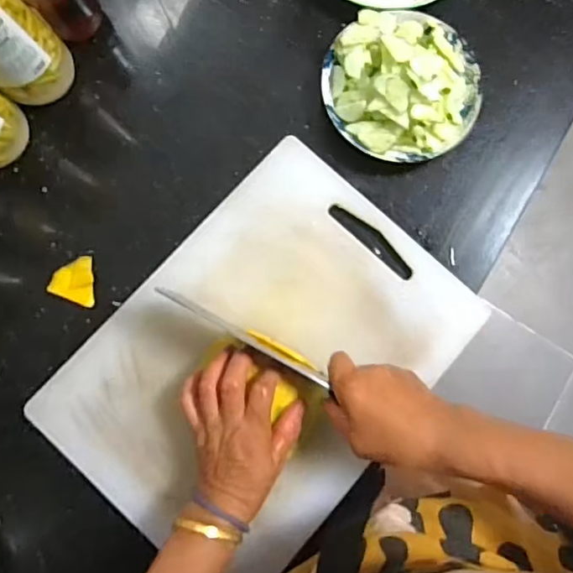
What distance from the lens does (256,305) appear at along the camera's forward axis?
1.875ft

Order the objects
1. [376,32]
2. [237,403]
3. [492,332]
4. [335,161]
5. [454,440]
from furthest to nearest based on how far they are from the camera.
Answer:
[492,332]
[335,161]
[376,32]
[237,403]
[454,440]

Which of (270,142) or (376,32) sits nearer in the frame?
(376,32)

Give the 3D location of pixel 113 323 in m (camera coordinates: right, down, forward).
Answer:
(-0.167, 0.032, 0.578)

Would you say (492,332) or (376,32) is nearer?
(376,32)

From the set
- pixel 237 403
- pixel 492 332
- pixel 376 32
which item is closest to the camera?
pixel 237 403

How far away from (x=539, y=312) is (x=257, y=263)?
98.6 cm

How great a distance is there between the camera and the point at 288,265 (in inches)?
22.65

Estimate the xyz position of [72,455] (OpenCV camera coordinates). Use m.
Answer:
(-0.198, 0.155, 0.575)

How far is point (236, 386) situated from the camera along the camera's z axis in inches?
18.55

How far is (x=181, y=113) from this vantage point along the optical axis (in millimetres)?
608

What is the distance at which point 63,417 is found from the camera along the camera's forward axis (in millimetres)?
577

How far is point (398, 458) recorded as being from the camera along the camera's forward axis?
0.418 m

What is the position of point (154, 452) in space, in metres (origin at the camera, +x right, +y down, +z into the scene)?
(-0.121, 0.154, 0.569)

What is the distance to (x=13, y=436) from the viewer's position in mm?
592

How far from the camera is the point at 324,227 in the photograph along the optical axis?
574 mm

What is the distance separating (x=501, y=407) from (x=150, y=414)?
0.921 m

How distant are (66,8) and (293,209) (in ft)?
1.033

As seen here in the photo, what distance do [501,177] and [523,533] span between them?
34.5cm

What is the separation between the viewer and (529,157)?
0.573m

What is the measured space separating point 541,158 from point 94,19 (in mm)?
524

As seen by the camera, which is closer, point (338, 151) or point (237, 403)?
point (237, 403)

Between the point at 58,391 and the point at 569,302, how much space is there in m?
1.187
